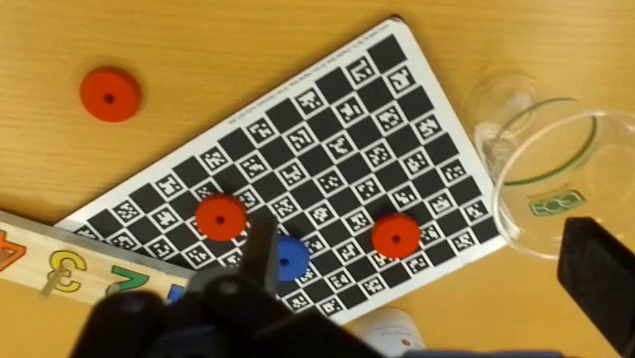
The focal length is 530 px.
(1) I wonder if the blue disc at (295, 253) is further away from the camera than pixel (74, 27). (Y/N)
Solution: Y.
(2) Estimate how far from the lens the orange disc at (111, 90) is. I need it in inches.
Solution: Approx. 13.4 in.
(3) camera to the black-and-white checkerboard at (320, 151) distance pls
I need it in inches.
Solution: Approx. 14.7 in.
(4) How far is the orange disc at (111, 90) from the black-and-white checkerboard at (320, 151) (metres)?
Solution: Approx. 0.144 m.
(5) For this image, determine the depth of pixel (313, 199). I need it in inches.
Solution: Approx. 15.4 in.
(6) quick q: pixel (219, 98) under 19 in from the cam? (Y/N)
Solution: Y.
